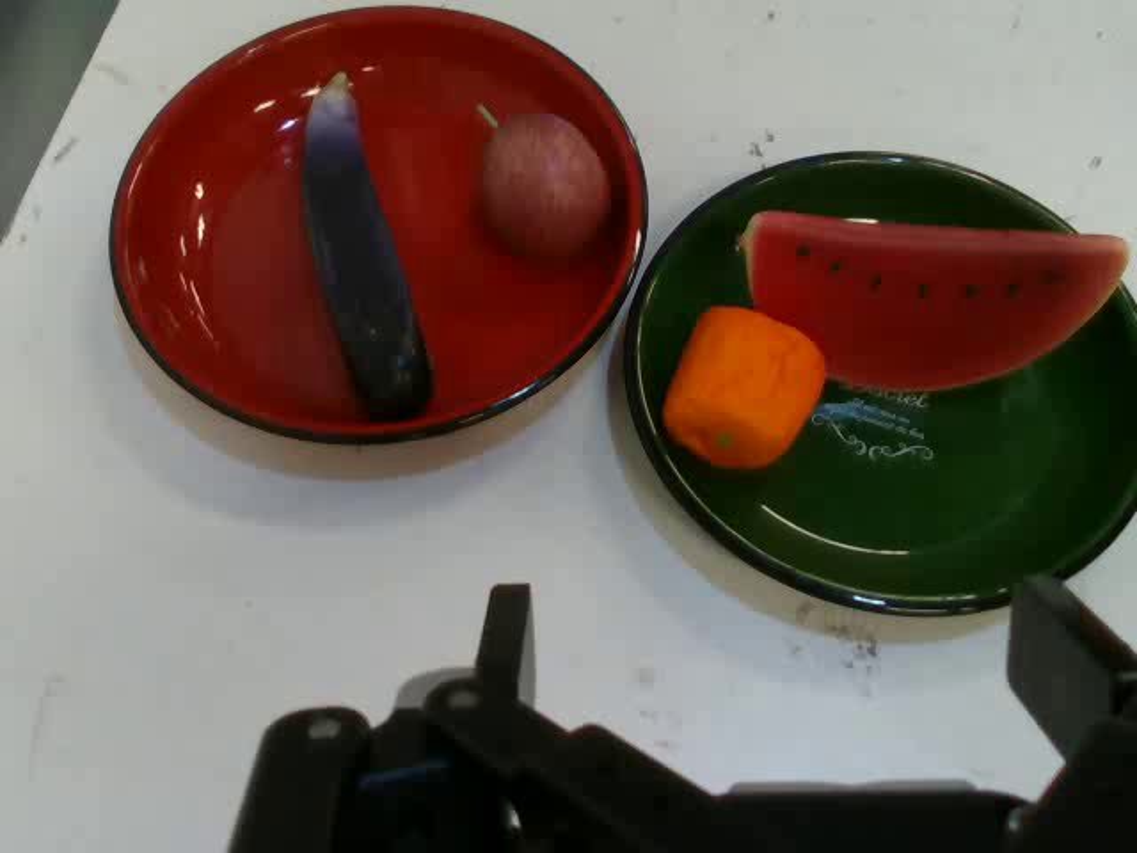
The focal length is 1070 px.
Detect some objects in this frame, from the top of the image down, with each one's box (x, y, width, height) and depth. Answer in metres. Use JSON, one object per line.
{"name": "red plate", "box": [110, 7, 537, 435], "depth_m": 0.517}
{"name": "purple eggplant", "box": [302, 73, 131, 346], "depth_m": 0.466}
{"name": "green plate", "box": [625, 153, 512, 462], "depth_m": 0.462}
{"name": "red watermelon slice", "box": [741, 211, 387, 180], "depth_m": 0.449}
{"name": "orange carrot piece", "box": [663, 307, 163, 162], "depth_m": 0.427}

